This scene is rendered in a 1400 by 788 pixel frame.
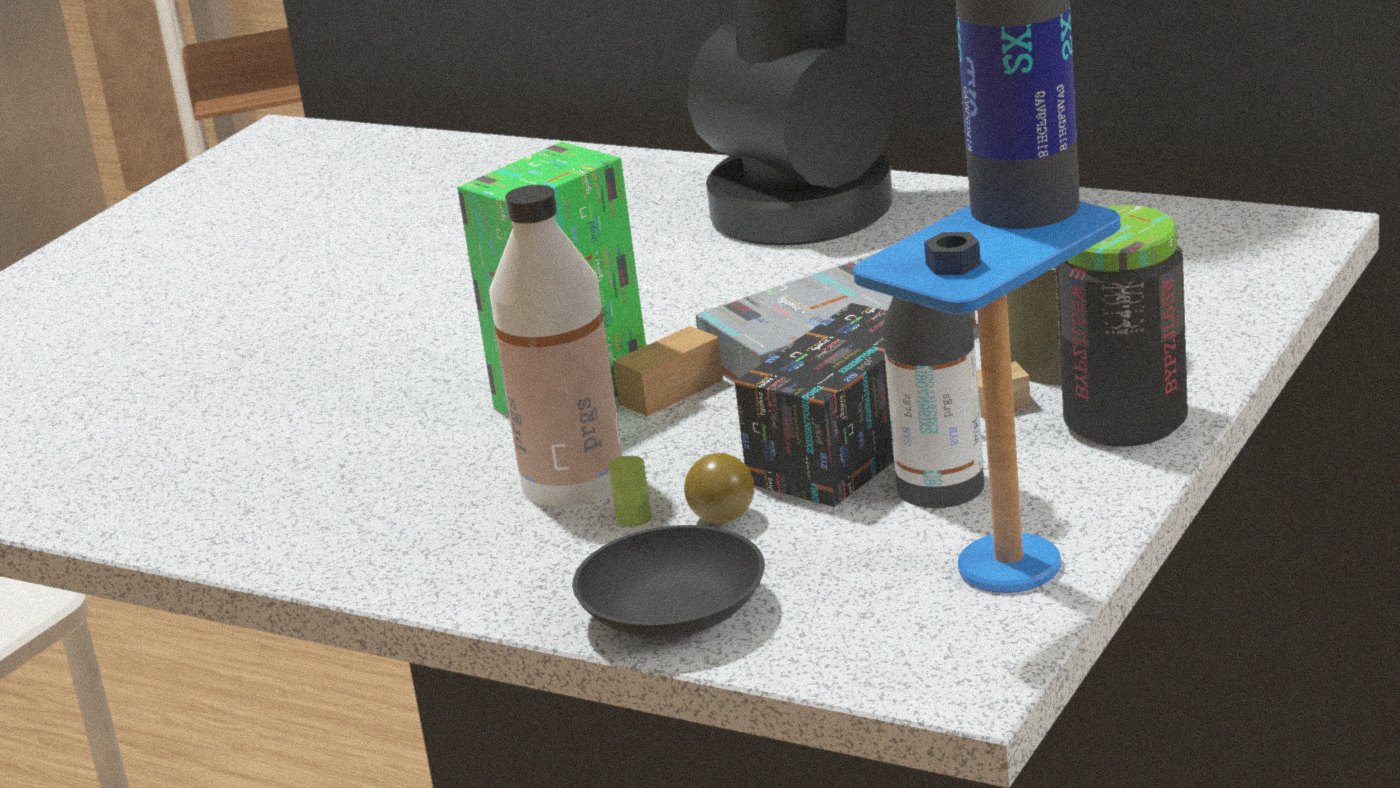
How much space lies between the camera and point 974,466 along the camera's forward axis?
1535 mm

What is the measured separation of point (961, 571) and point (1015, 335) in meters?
0.26

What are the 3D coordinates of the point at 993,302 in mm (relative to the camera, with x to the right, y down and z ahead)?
(159, -50, 1383)

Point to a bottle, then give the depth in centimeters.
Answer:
(933, 405), 150.6 centimeters

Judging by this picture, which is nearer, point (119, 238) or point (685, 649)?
point (685, 649)

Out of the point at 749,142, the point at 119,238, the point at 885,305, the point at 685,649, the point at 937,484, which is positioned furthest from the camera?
the point at 119,238

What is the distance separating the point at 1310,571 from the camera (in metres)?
2.09

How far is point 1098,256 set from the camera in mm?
1524

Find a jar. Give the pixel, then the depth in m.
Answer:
(1124, 333), 1.539 m

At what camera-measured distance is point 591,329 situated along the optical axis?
61.14 inches

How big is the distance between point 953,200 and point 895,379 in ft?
1.58

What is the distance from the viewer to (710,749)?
2.51m

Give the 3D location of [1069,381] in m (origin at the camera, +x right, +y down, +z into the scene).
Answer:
(0.228, -0.008, 1.579)

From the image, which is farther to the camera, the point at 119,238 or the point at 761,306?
the point at 119,238

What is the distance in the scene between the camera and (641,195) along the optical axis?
2.05 meters

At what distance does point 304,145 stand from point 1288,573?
92.0 centimetres

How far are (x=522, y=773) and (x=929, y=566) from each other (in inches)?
49.34

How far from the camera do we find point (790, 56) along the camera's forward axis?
6.180 ft

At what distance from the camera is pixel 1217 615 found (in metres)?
2.15
